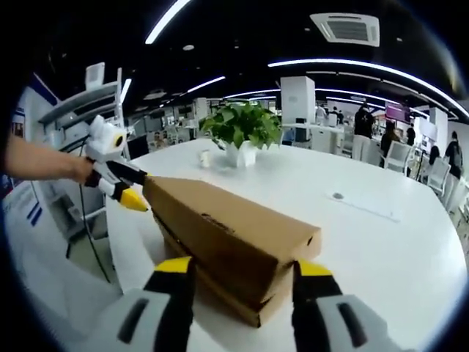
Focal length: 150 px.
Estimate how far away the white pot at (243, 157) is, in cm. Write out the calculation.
Real size: about 14.2 cm
Opposite edges: (227, 156), (256, 152)
Apparent size = sqrt((256 - 227)^2 + (156 - 152)^2) = 29 px
Depth = focal length * real size / apparent size = 150 * 14.2 / 29 = 73.4 cm
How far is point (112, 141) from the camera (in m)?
0.193
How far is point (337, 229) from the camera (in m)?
0.313
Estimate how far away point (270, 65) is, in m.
3.233
